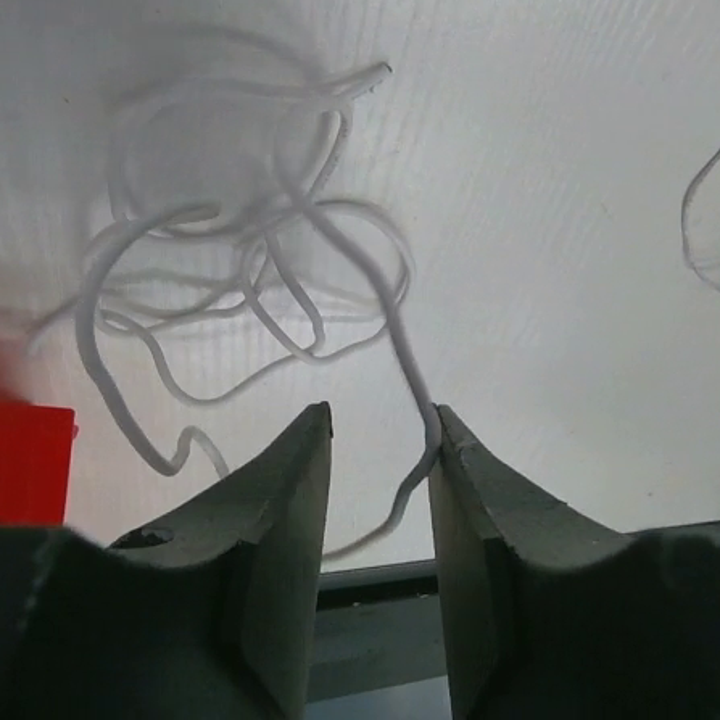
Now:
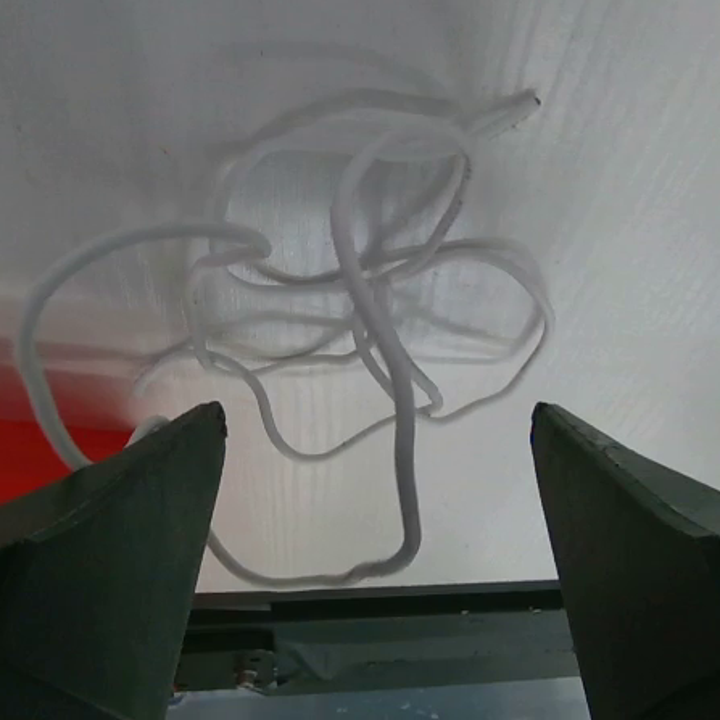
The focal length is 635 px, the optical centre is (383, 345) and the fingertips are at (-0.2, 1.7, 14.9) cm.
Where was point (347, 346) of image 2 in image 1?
[235, 299]
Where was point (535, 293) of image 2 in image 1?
[401, 248]
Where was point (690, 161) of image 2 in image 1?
[512, 130]
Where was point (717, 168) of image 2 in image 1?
[533, 137]
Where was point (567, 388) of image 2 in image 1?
[429, 339]
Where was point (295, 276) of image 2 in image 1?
[186, 229]
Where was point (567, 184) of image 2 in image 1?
[418, 145]
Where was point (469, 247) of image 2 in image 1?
[343, 202]
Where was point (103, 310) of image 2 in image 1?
out of view
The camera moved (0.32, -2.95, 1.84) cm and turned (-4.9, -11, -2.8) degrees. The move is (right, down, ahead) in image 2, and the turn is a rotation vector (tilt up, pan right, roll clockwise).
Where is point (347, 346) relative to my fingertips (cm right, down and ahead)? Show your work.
Same point in image 1: (235, 299)
Lens distortion: small
Corrected for the turn = (235, 299) rotated by (4.9, 11, 2.8) degrees = (362, 242)
Parallax in y = 242 - 346 = -104 px
Pixels from centre = 242 - 345 = -103 px
Depth = (focal length * move down - pixels from centre * move ahead) / parallax = (635 * (-2.95) - (-103) * 1.84) / (-104) = (-1873.25 - (-189.52)) / (-104) = -1683.73 / (-104) = 16.2 cm
Right of the camera = (x - centre x) * depth / focal length = (347 - 383) * 16.2 / 635 = -0.9 cm
Down from the camera = (y - centre y) * depth / focal length = (346 - 345) * 16.2 / 635 = 0.0 cm
From the fingertips = (right, down, depth) - fingertips = (-0.9, 0.0, 16.2) - (-0.2, 1.7, 14.9) = (-0.7, -1.7, 1.3) cm
If I closed now, would that point be between the fingertips? no
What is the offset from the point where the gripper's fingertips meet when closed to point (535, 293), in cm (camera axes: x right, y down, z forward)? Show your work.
Same point in image 1: (401, 248)
Lens distortion: small
Corrected for the turn = (401, 248) rotated by (4.9, 11, 2.8) degrees = (533, 192)
Parallax in y = 192 - 293 = -101 px
Pixels from centre = 192 - 345 = -153 px
Depth = (focal length * move down - pixels from centre * move ahead) / parallax = (635 * (-2.95) - (-153) * 1.84) / (-101) = (-1873.25 - (-281.52)) / (-101) = -1591.73 / (-101) = 15.8 cm
Right of the camera = (x - centre x) * depth / focal length = (535 - 383) * 15.8 / 635 = 3.8 cm
Down from the camera = (y - centre y) * depth / focal length = (293 - 345) * 15.8 / 635 = -1.3 cm
From the fingertips = (right, down, depth) - fingertips = (3.8, -1.3, 15.8) - (-0.2, 1.7, 14.9) = (4.0, -3.0, 0.9) cm
If I closed now, would that point be between the fingertips? no
